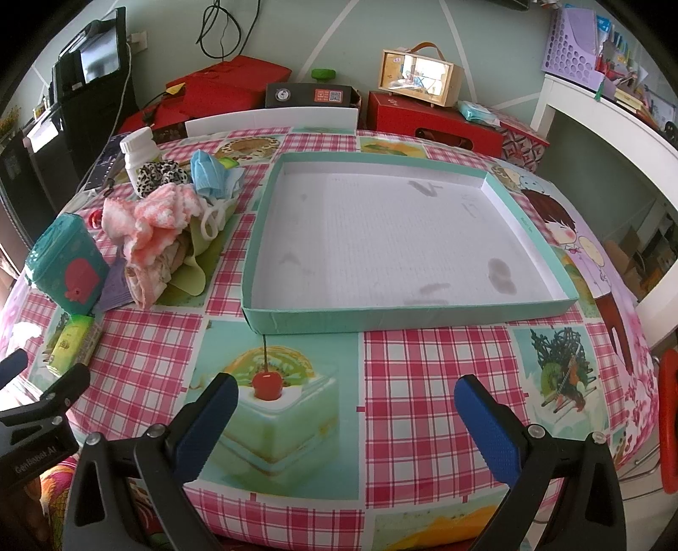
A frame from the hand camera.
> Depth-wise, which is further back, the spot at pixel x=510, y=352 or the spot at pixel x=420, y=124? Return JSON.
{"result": "spot at pixel x=420, y=124"}
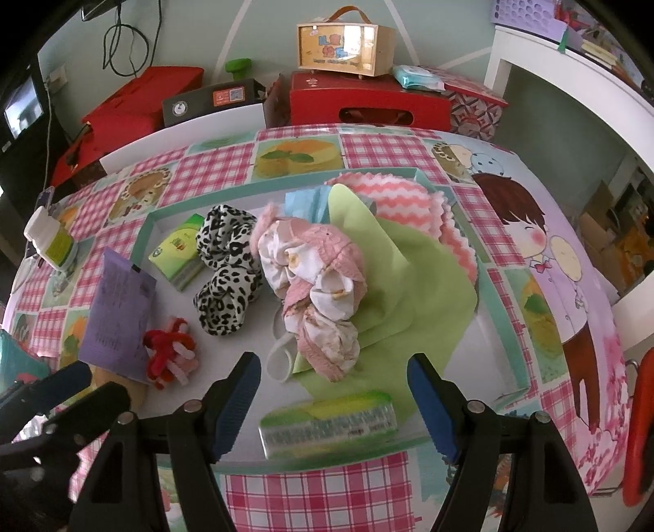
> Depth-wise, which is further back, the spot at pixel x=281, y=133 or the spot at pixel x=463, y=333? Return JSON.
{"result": "spot at pixel x=281, y=133"}
